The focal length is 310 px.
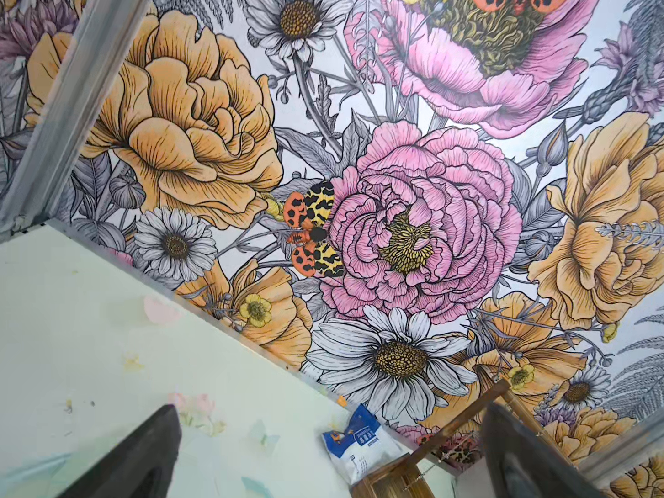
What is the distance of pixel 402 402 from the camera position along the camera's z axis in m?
0.642

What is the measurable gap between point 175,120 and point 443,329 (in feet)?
1.799

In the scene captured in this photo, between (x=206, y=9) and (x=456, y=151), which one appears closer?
(x=206, y=9)

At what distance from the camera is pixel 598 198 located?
49.8cm

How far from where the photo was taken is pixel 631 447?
68.6 cm

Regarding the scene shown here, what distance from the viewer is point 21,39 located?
0.998 ft

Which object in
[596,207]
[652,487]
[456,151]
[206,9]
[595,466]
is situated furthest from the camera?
[595,466]

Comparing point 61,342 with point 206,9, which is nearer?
point 61,342

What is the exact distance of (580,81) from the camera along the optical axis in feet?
1.426

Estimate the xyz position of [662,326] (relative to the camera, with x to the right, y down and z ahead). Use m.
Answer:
(0.646, 0.142, 0.596)

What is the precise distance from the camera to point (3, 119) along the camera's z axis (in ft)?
1.120

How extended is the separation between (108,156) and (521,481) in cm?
55.3

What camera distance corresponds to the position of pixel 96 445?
29.6 cm

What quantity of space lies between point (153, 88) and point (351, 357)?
517 millimetres

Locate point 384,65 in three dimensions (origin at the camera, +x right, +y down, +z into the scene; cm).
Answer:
(7.1, -23.3, 41.8)

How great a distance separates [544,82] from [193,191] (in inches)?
20.96

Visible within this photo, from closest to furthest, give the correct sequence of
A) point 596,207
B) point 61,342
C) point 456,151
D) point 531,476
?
point 531,476, point 61,342, point 456,151, point 596,207

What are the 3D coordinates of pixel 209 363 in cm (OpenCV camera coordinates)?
(-17.9, 15.7, 45.1)

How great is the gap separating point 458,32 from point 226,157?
357 mm

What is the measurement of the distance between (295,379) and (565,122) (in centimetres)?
57.8

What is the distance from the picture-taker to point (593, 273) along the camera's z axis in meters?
0.548

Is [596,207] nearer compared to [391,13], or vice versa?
[391,13]

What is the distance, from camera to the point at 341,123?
44.2 centimetres
